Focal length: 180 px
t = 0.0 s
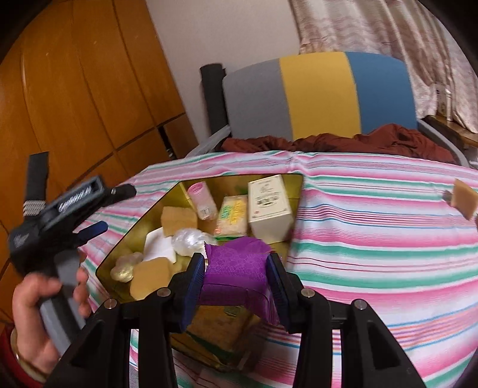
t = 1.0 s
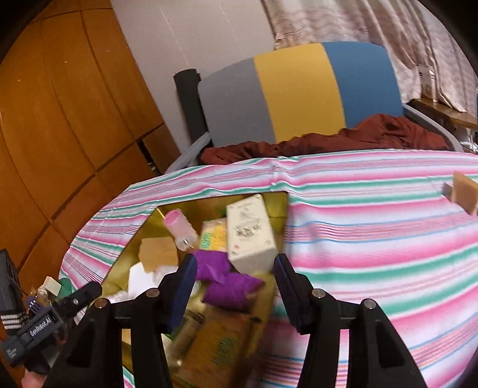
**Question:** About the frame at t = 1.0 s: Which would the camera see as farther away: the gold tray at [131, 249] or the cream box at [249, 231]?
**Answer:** The gold tray.

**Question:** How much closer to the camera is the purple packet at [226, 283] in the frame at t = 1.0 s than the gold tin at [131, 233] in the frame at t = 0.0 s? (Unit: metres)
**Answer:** 0.110 metres.

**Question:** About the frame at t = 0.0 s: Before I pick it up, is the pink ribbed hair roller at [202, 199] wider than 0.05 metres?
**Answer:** No.

